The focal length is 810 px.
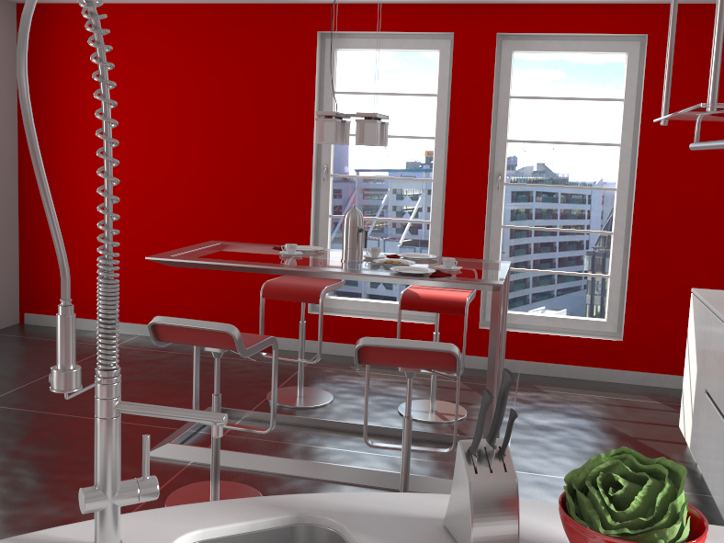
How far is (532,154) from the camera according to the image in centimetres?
582

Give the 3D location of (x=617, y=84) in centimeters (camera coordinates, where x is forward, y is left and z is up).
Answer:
(563, -178, 130)

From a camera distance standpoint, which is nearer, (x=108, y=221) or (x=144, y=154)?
(x=108, y=221)

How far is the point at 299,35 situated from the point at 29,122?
5.13 metres

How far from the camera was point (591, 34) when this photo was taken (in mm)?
5532

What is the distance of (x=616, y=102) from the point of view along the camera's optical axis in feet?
18.5

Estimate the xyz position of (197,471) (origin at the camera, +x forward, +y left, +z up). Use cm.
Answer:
(391, 78, -95)

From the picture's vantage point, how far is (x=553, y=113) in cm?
575

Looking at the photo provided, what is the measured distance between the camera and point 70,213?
21.5 feet

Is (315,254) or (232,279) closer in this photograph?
(315,254)

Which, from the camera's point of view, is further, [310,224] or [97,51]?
[310,224]

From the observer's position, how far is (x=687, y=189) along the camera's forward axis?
18.1 feet

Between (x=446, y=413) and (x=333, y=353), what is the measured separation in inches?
59.7

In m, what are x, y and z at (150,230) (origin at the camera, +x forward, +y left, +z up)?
(6.43, 1.67, 0.33)

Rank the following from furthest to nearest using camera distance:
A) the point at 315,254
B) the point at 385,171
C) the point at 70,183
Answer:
the point at 70,183
the point at 385,171
the point at 315,254

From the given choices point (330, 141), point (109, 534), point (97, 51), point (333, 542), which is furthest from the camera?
point (330, 141)

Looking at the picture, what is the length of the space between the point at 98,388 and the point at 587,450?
3.61 m

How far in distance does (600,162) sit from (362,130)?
8.26 feet

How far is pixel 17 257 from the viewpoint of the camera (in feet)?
22.0

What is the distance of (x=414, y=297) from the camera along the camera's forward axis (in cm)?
472

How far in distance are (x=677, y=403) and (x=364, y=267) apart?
8.75 ft

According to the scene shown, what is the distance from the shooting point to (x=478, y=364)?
19.6ft

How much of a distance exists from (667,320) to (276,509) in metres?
4.70
